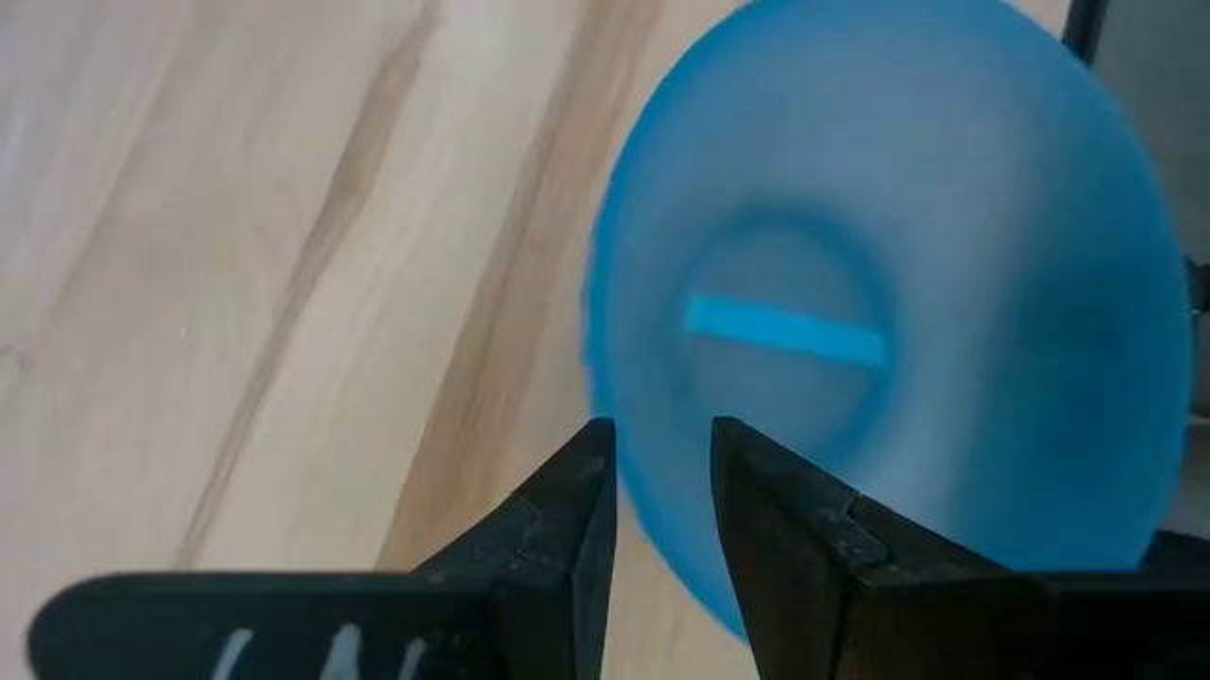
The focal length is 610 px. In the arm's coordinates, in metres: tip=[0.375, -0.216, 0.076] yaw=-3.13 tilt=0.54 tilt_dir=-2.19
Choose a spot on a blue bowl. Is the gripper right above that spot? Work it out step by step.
Blue bowl: pixel (889, 274)
Going straight down, the gripper lands at: (564, 431)
Gap right in the image ≈ 0.101 m
Gap up in the image ≈ 0.048 m
Image right, in the arm's axes = (cos(yaw), sin(yaw)) = (cos(-3.13), sin(-3.13)) = (-1.000, -0.012)
Image up, in the arm's axes = (-sin(yaw), cos(yaw)) = (0.012, -1.000)
Move = gap right * image right + gap up * image up = 0.101 * (-1.000, -0.012) + 0.048 * (0.012, -1.000) = (-0.100, -0.049) m
New position = tip + move = (0.375, -0.216) + (-0.100, -0.049) = (0.275, -0.265) m
Length of the move = sqrt((-0.100)^2 + (-0.049)^2) = 0.111 m
Lined up (within 0.02 m)? 0.111 >= 0.02, so no
